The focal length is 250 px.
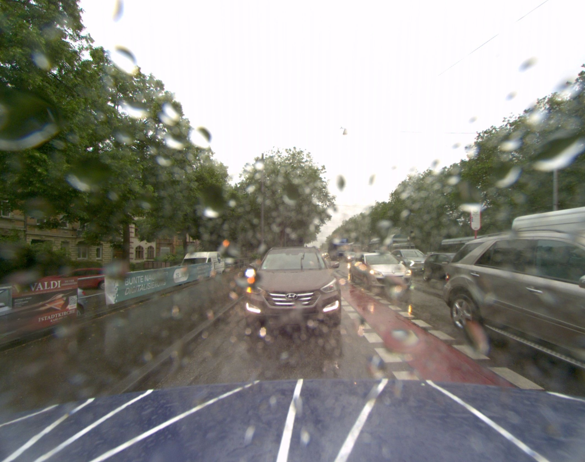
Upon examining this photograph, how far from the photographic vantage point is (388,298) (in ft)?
28.9

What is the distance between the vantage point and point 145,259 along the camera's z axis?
43.9m

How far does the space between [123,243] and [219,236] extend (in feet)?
59.4

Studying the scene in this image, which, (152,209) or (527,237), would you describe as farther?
(152,209)

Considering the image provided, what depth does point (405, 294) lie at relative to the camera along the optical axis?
8957 millimetres

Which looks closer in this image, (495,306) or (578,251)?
(578,251)

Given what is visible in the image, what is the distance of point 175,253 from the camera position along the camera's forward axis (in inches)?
1899

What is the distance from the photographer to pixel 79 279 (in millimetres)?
16326

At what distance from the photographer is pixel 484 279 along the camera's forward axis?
3.83 m

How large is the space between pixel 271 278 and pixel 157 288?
4871 millimetres

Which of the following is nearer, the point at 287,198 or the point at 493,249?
the point at 493,249

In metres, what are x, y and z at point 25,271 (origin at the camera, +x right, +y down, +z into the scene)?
(-18.73, 2.94, 18.05)

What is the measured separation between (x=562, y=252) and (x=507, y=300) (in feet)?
2.83

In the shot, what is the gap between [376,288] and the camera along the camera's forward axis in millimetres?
9034

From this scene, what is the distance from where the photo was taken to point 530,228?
6.45 metres

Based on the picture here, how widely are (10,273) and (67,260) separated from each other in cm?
413

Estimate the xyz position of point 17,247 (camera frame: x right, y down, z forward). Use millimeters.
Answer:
(-19168, 1239, 18130)

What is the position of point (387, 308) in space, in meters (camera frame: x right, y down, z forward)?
(2.70, 2.21, 6.87)

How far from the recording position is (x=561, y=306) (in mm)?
2580

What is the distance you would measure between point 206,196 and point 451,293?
29266mm

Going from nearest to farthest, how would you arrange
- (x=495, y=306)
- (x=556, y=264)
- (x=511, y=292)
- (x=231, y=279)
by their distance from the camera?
1. (x=556, y=264)
2. (x=511, y=292)
3. (x=495, y=306)
4. (x=231, y=279)

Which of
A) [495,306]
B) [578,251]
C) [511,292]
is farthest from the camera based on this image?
[495,306]

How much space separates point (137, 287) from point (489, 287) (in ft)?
27.1
